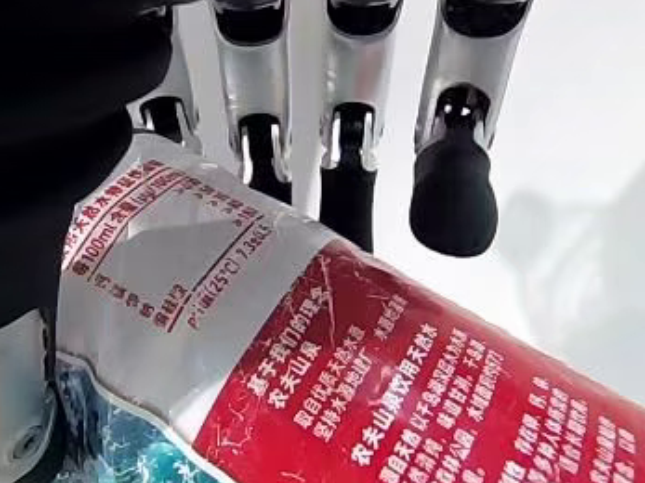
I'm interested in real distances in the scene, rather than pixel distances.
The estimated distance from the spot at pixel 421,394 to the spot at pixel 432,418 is 0.4 cm.
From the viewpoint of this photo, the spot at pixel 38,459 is 8.6 cm away.
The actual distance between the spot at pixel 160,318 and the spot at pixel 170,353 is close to 0.7 cm.
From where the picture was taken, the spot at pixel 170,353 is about 8.8 cm away.
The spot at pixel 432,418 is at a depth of 8.6 cm.
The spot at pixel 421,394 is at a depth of 8.8 cm.
